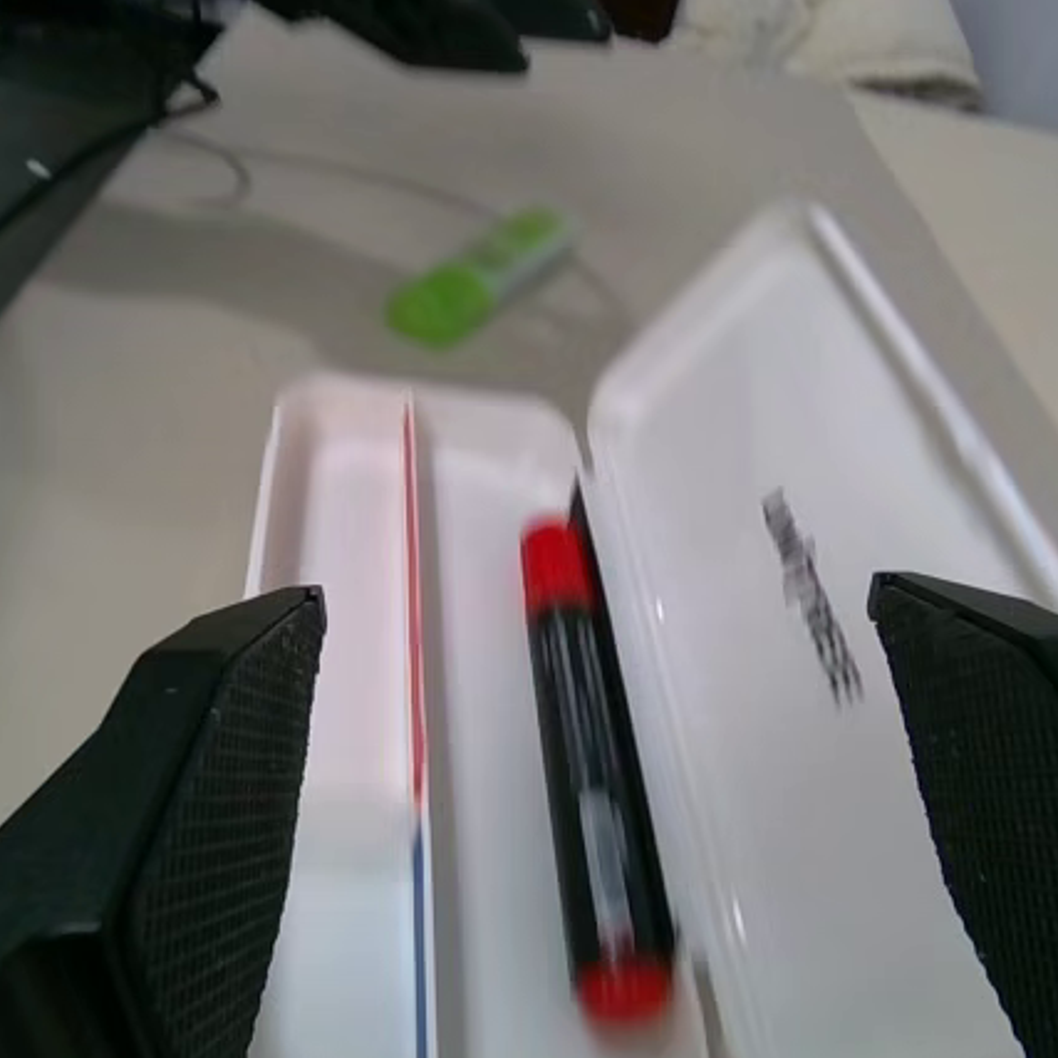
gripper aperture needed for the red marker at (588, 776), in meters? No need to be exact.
0.02 meters.

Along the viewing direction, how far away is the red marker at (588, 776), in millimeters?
200 millimeters.

